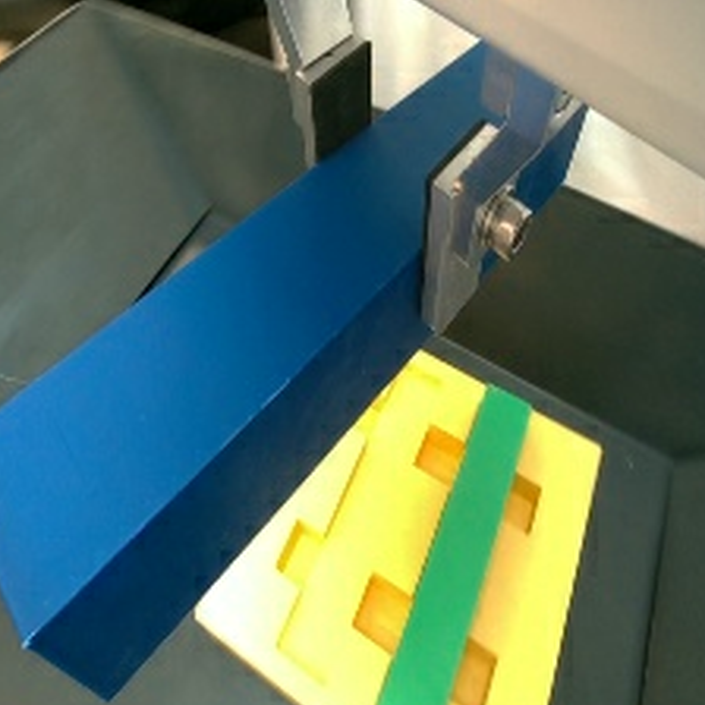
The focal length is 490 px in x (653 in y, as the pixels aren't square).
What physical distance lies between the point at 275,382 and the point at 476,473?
27.5 centimetres

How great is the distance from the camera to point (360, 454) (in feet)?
1.295

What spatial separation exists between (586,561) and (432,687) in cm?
18.5

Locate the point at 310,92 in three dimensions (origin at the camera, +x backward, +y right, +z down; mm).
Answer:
(-138, -12, -55)

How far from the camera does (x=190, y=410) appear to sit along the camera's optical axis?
10.4 cm

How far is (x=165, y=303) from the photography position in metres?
0.119

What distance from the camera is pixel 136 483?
9.5 centimetres

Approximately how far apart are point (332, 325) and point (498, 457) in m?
0.275

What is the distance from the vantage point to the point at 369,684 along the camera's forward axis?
32.0 centimetres

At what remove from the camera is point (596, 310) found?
1.342 ft

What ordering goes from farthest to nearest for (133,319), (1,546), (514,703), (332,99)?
(514,703) > (332,99) > (133,319) > (1,546)

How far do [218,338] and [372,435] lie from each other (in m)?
0.303

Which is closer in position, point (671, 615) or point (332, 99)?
point (332, 99)

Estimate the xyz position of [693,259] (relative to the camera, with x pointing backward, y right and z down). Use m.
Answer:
(-0.350, 0.250, -0.051)

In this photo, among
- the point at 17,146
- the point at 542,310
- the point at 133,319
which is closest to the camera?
the point at 133,319

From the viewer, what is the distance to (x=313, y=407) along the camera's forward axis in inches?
4.70

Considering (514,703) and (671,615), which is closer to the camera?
(514,703)

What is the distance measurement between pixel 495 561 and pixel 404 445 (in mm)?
98

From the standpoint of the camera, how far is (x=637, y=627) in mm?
379

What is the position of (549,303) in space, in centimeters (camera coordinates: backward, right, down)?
(-42.9, 17.4, -3.2)

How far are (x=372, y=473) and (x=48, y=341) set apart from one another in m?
0.335

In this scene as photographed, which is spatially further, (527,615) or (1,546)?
(527,615)

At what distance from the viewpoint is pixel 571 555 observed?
0.351 m
